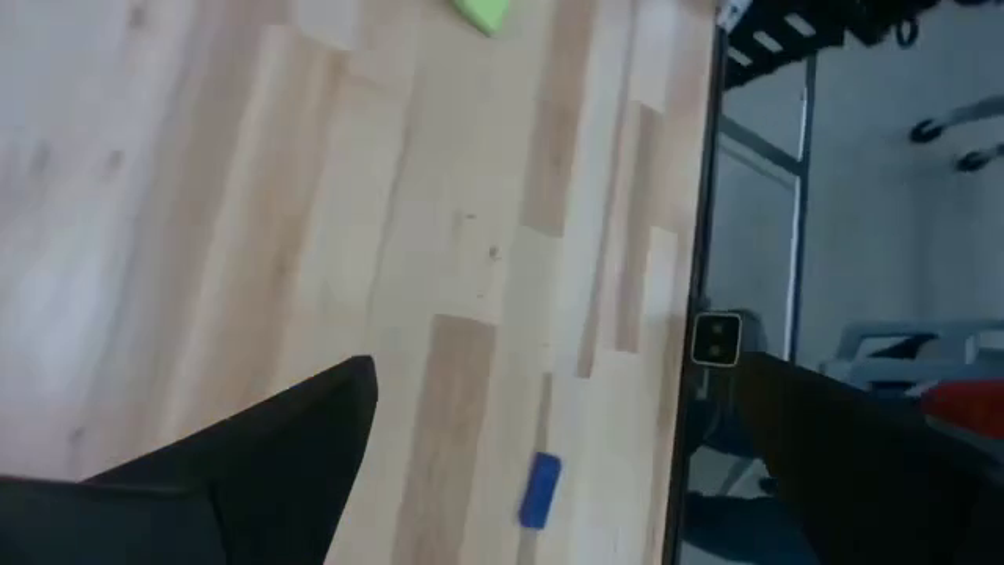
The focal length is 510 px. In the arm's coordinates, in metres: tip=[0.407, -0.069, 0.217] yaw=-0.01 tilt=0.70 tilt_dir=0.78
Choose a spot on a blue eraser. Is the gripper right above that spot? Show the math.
Blue eraser: pixel (545, 471)
Where the gripper would land: (335, 361)
Offset right in the picture ≈ 0.146 m
Offset up in the picture ≈ -0.079 m
Picture right, in the arm's axes = (cos(yaw), sin(yaw)) = (cos(-0.01), sin(-0.01)) = (1.000, -0.010)
Picture up, in the arm's axes = (-sin(yaw), cos(yaw)) = (0.010, 1.000)
Move = offset right × picture right + offset up × picture up = 0.146 × (1.000, -0.010) + (-0.079) × (0.010, 1.000) = (0.145, -0.080) m
Target = tip + move = (0.407, -0.069) + (0.145, -0.080) = (0.552, -0.149) m
Distance to move = √(0.145² + (-0.080)²) = 0.166 m
Lined up (within 0.02 m)? 0.166 ≥ 0.02, so no
